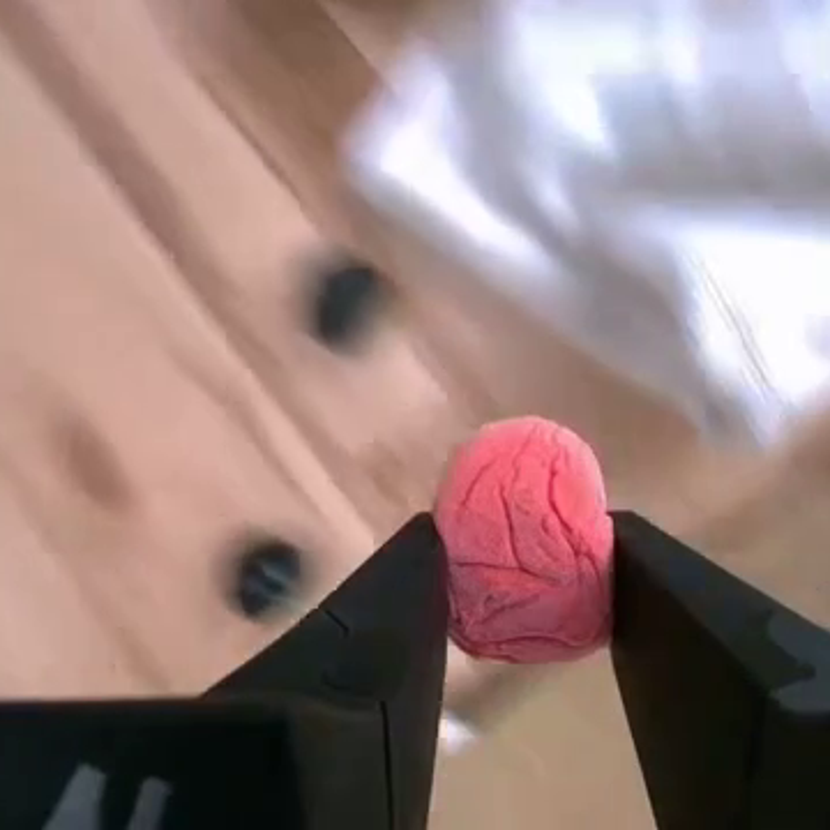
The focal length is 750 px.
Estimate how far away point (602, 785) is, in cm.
20.0
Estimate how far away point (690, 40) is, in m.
0.182
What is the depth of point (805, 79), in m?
0.158
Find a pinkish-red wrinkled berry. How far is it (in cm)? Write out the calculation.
Location: (524, 536)
Opposite edges: (509, 421), (544, 663)
Size in pixels = √((544 − 509)² + (663 − 421)²) = 245 px
True size ≈ 3.2 cm
Distance from the camera = focal length × true size / size in pixels = 750 × 3.2 / 245 = 9.8 cm
